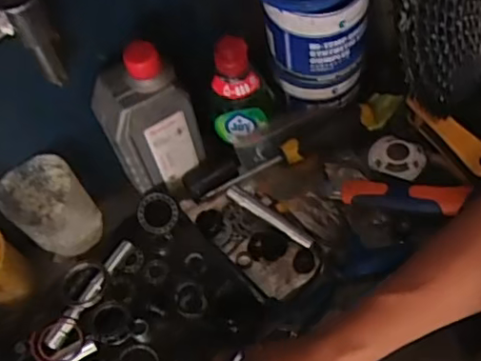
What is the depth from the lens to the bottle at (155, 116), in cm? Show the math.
Edges: (125, 46), (192, 170)
Physical span across the line of sight ≈ 13.5 cm
Span in pixels = sqrt((192 - 125)^2 + (170 - 46)^2) = 141 px
Focal length ≈ 590 px
Depth = focal length * physical span / span in pixels = 590 * 13.5 / 141 = 56.5 cm
